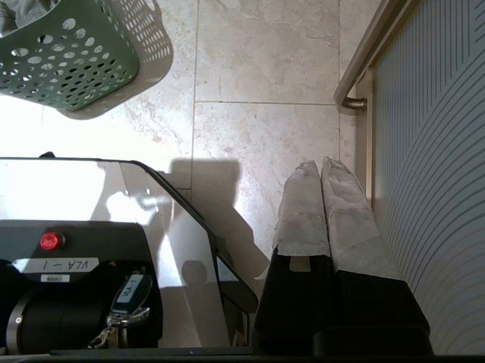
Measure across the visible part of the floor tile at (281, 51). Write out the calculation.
Real span ≈ 32.2 cm
Edges: (198, 51), (338, 51)
Apparent span = 338 - 198 = 140 px
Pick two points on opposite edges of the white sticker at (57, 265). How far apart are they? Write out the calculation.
Real span ≈ 12.0 cm
Edges: (12, 265), (97, 265)
Apparent span = 97 - 12 = 85 px
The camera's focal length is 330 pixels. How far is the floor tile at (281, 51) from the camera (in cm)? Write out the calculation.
Depth = focal length × real span / apparent span = 330 × 32.2 / 140 = 75.9 cm
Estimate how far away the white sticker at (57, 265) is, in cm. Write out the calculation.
Depth = focal length × real span / apparent span = 330 × 12.0 / 85 = 46.6 cm
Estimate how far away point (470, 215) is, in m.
0.308
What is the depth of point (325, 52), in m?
0.749
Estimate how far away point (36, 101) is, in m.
0.595
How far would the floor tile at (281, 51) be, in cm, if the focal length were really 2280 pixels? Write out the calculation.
Depth = focal length × real span / apparent span = 2280 × 32.2 / 140 = 524.4 cm
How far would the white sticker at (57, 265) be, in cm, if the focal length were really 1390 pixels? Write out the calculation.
Depth = focal length × real span / apparent span = 1390 × 12.0 / 85 = 196.2 cm
